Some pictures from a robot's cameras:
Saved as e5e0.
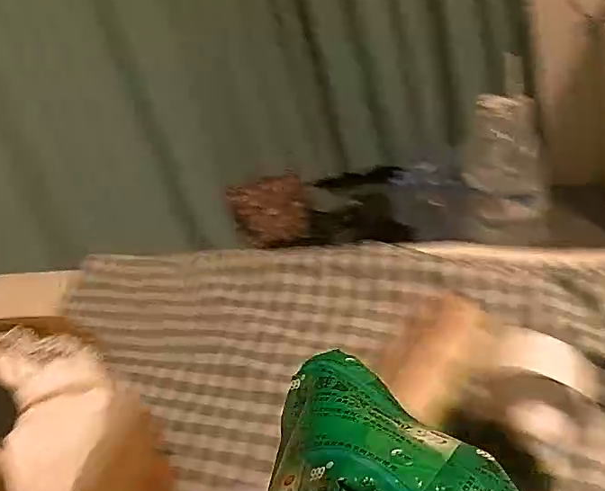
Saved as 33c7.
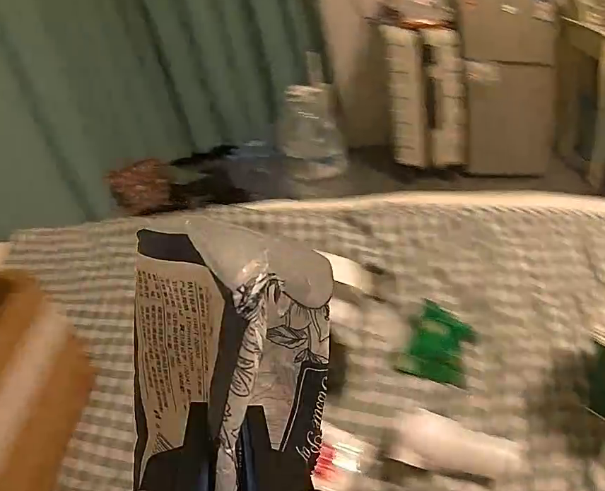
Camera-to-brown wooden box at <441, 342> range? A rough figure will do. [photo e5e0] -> 33 centimeters.
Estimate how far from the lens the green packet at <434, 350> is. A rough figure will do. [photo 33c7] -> 36 centimeters.
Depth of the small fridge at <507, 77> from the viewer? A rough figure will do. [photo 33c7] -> 147 centimeters.
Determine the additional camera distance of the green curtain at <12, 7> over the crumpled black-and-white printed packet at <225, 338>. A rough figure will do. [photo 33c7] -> 94 centimeters.
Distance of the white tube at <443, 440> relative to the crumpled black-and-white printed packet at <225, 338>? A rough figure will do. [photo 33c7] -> 25 centimeters.
